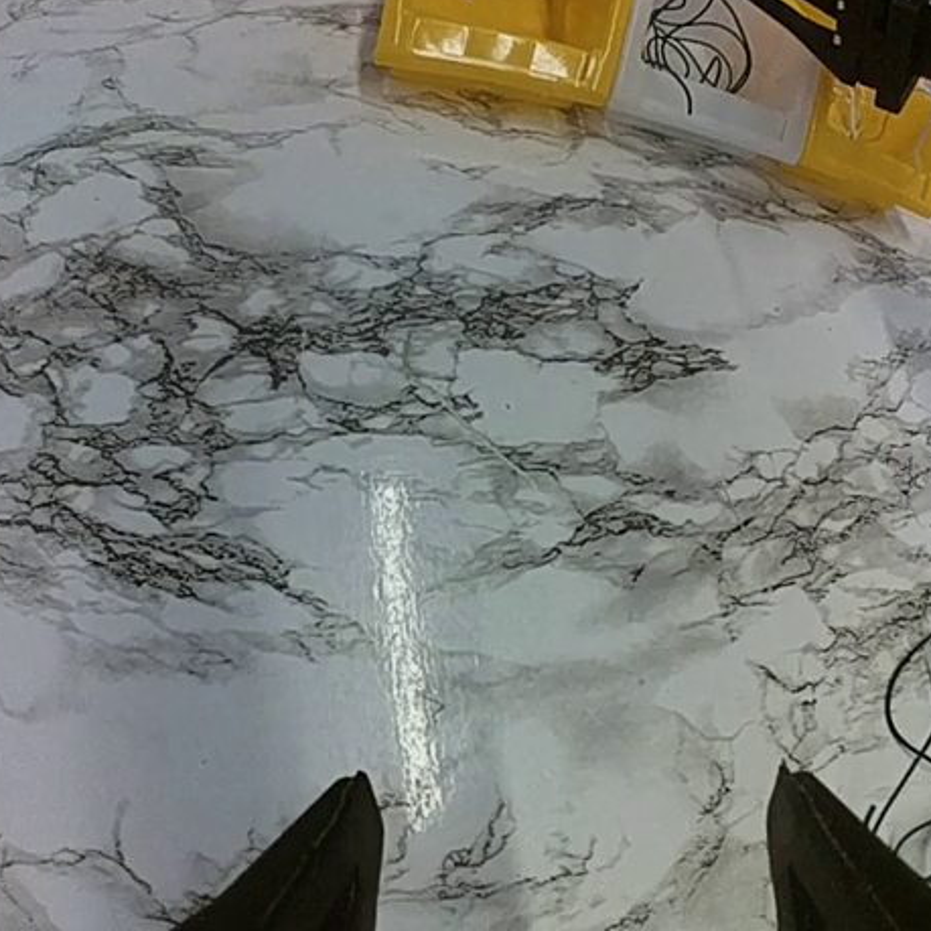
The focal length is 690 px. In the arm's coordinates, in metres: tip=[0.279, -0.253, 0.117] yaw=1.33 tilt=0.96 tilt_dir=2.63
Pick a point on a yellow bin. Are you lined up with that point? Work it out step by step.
Yellow bin: at (467, 43)
Going straight down, the gripper lands at: (449, 798)
Gap right in the image: about -0.024 m, ignoring height (the point only appears right of the landing spot because of the viewpoint)
Gap up in the image: about 0.319 m
Image right, in the arm's axes = (cos(yaw), sin(yaw)) = (cos(1.33), sin(1.33)) = (0.238, 0.971)
Image up, in the arm's axes = (-sin(yaw), cos(yaw)) = (-0.971, 0.238)
Move = gap right * image right + gap up * image up = -0.024 * (0.238, 0.971) + 0.319 * (-0.971, 0.238) = (-0.315, 0.053) m
Goal = tip + move = (0.279, -0.253) + (-0.315, 0.053) = (-0.036, -0.200) m
Distance to move = sqrt((-0.315)^2 + 0.053^2) = 0.319 m
Lined up (within 0.02 m)? 0.319 >= 0.02, so no
